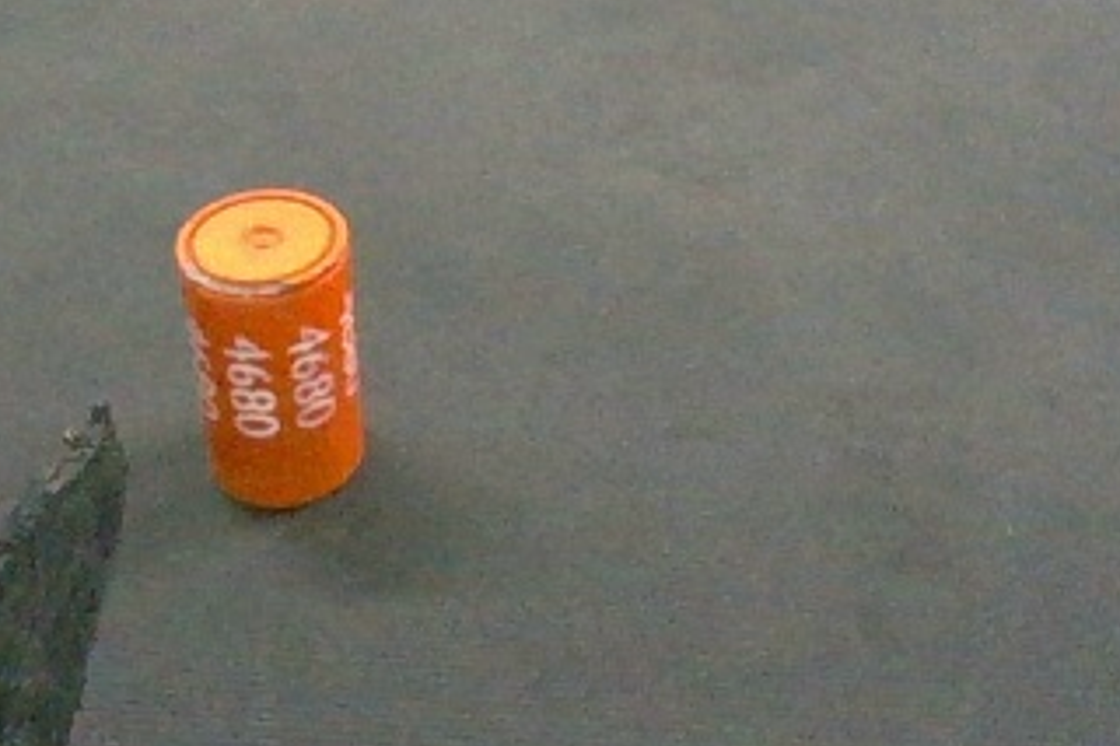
Operator: What's the depth of the orange cap at (x=271, y=351) in this frame?
(A) 37.1 cm
(B) 10.0 cm
(C) 5.2 cm
(D) 19.2 cm
Robot: A
Operator: how wide would u say the orange cap at (x=271, y=351) is
(A) 4.2 cm
(B) 1.1 cm
(C) 2.2 cm
Robot: A
Operator: Can you estimate how long the orange cap at (x=271, y=351) is?
(A) 4.5 cm
(B) 9.2 cm
Robot: B
